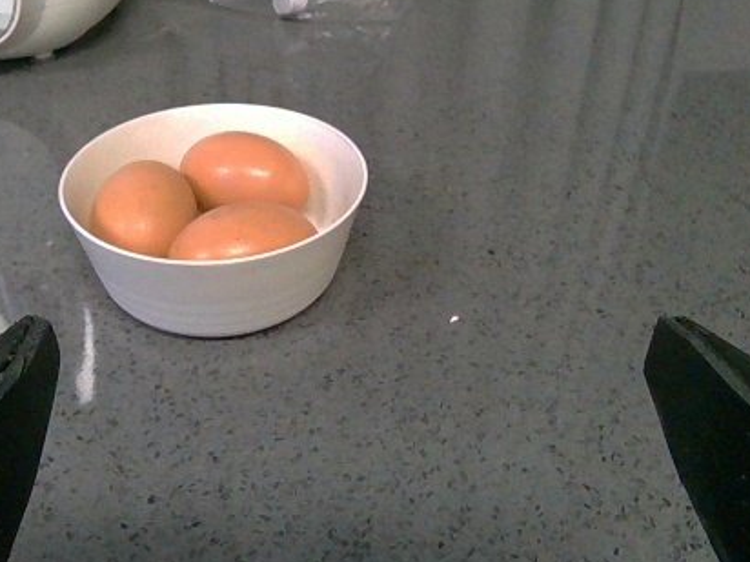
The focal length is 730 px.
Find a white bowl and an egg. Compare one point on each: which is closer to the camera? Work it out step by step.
White bowl: pixel (224, 297), depth ~ 24.3 cm
Egg: pixel (232, 166), depth ~ 29.9 cm
Comparison: 24.3 < 29.9
Closer: white bowl
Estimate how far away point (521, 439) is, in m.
0.23
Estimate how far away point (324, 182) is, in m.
0.31
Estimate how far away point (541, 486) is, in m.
0.21
